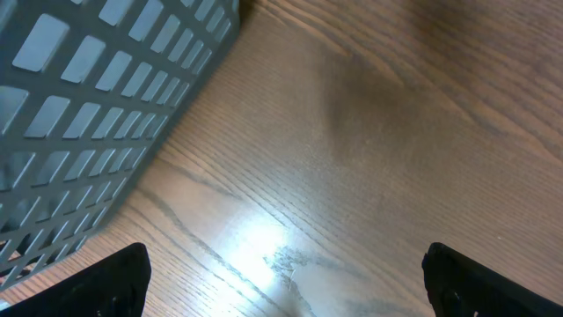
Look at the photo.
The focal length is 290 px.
is the camera less than 46 centimetres away from the spot at 311,148
(Y/N)
Y.

Is the camera closer to the spot at 142,41 than to the spot at 165,291? (Y/N)
Y.

What's the distance to the spot at 324,263 from the camera position?
29.4 centimetres.

Assess if the spot at 170,71 is at a larger distance from the camera than the spot at 181,218. (Y/N)
N.

If I'm looking through this camera, how far away is the spot at 354,246?
28.9 centimetres.

how far is the spot at 311,148 from the spot at 324,263 in real life
12.0 centimetres.

dist the spot at 165,291 to the spot at 354,246?
21.6 centimetres.

Any idea how far the spot at 142,41 is from the spot at 181,218?
20.2 centimetres.

